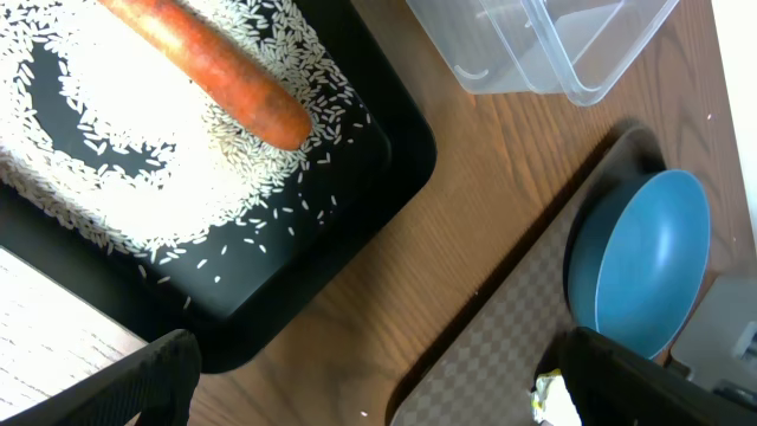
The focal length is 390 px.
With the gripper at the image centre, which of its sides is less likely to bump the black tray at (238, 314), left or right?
right

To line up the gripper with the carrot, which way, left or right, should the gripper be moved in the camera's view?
left

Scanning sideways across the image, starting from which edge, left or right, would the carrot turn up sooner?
left

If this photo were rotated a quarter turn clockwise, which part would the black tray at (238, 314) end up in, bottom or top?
top

